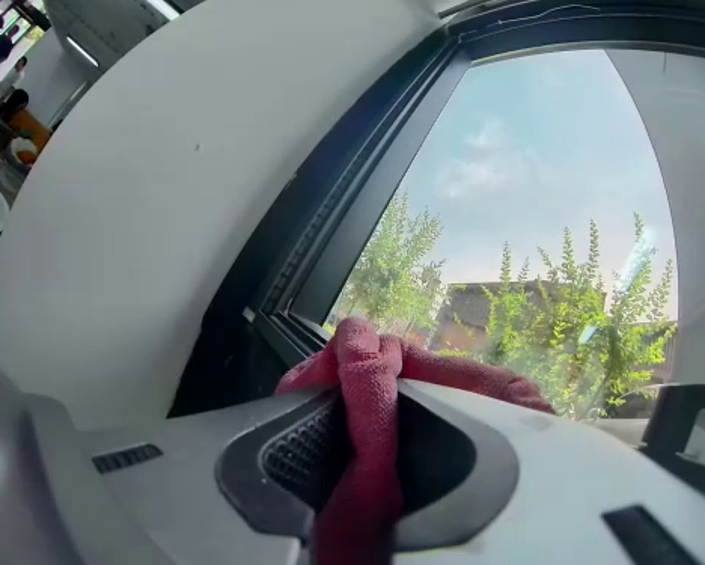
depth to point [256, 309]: 235 mm.
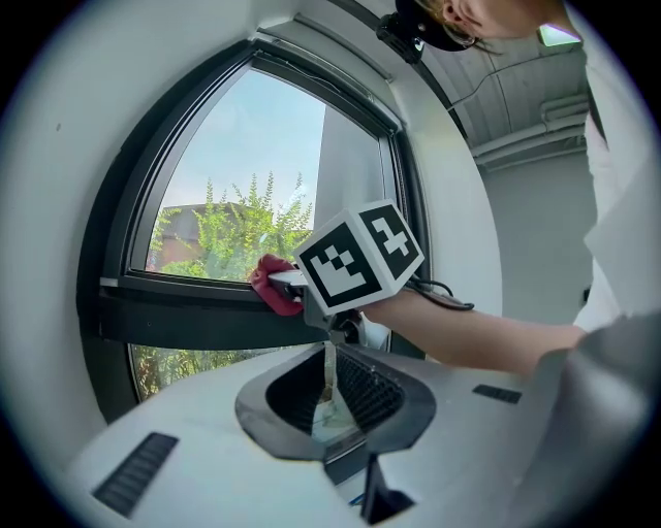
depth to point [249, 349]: 205 mm.
